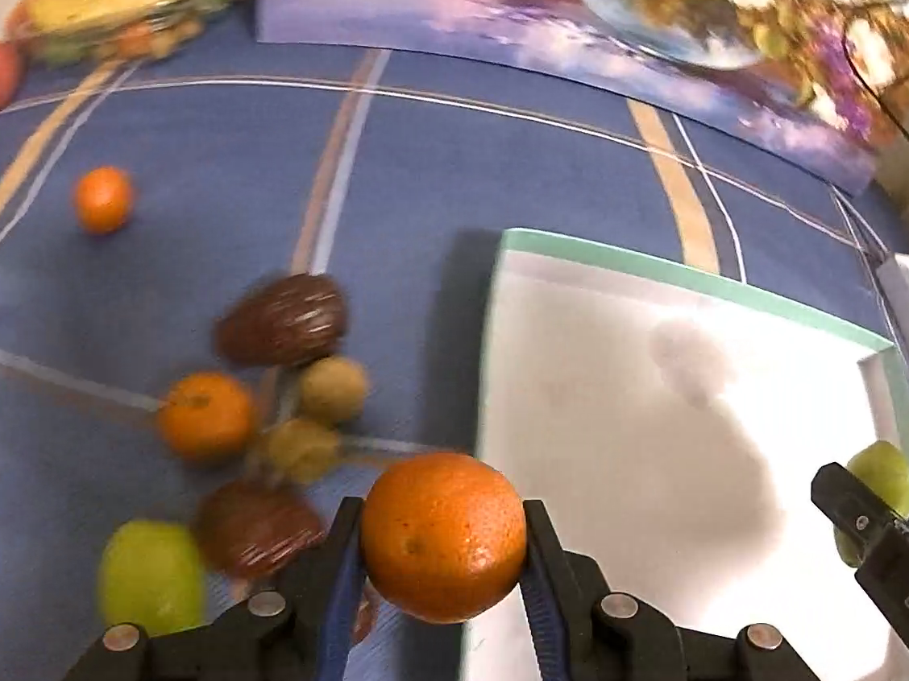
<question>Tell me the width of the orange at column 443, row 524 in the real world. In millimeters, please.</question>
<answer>about 35 mm</answer>
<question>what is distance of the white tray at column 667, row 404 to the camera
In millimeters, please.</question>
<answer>about 212 mm</answer>
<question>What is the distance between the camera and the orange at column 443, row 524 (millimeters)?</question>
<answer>about 95 mm</answer>
